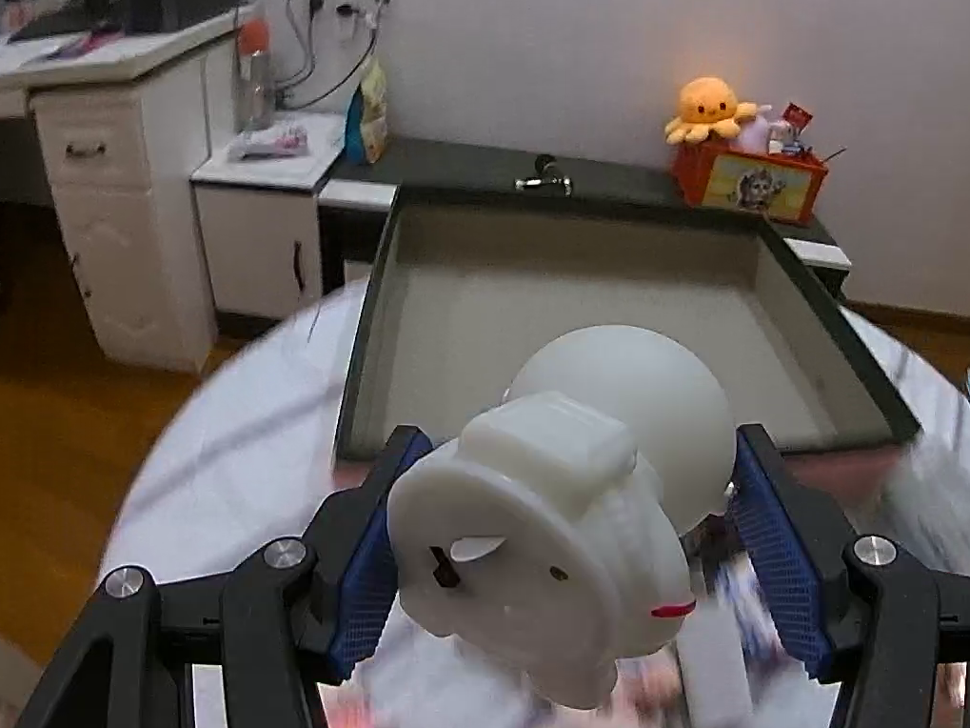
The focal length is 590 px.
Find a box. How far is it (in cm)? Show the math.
Pixel: (780, 188)
Opposite edges: (673, 166), (818, 192)
Size in the image = sqrt((818 - 673)^2 + (192 - 166)^2) = 147 px
True size ≈ 36.1 cm
Depth = focal length * true size / size in the image = 590 * 36.1 / 147 = 144.9 cm
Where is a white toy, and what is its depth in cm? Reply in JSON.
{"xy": [537, 532], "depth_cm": 6.9}
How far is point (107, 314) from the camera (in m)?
1.031
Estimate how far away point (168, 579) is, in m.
0.179
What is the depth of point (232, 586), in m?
0.064
